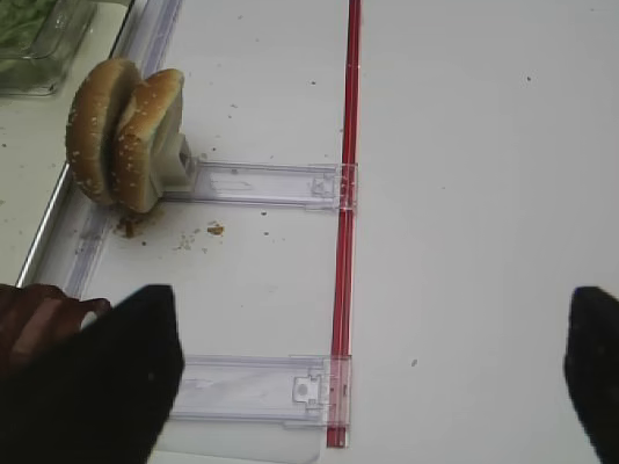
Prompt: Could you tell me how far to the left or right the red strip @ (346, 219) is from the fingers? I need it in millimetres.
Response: Left 18 mm

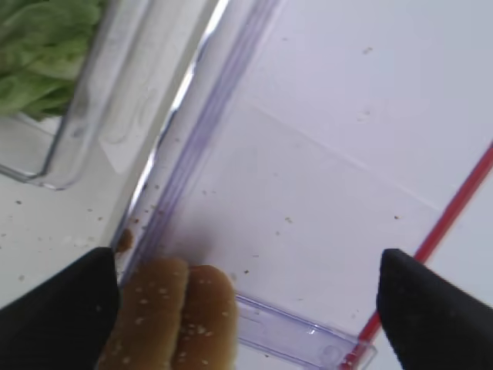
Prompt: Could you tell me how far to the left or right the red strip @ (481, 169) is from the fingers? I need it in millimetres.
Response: Right 145 mm

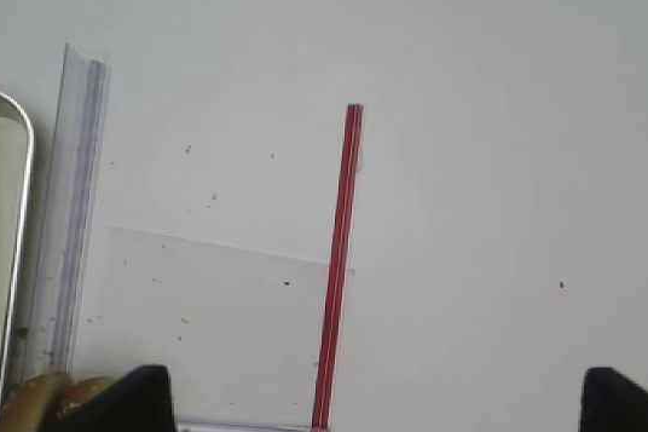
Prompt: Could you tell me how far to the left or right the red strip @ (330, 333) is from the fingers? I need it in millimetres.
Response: Left 29 mm

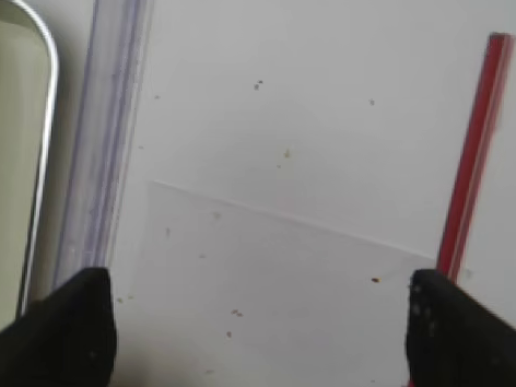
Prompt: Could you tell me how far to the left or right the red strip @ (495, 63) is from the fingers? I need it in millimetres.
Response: Right 107 mm

